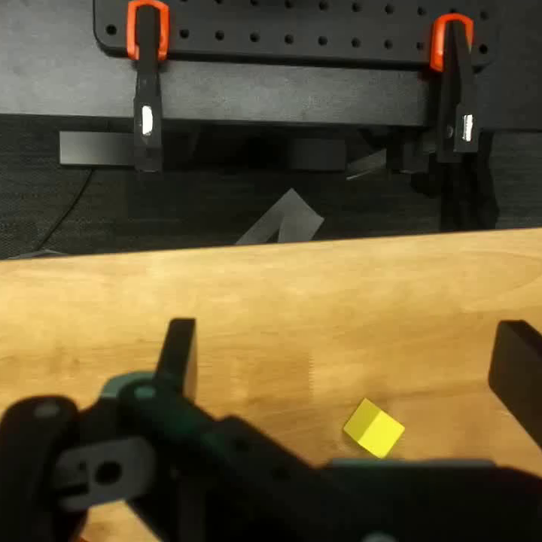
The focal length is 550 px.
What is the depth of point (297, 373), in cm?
47.8
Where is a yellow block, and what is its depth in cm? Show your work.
Position in the image: (375, 428)
Opposite edges: (352, 414), (394, 445)
Size in the image = sqrt((394 - 352)^2 + (445 - 414)^2) = 52 px
Actual size ≈ 4.3 cm
Depth = focal length * actual size / size in the image = 550 * 4.3 / 52 = 45.5 cm
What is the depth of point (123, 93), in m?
0.49
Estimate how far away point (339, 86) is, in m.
0.51
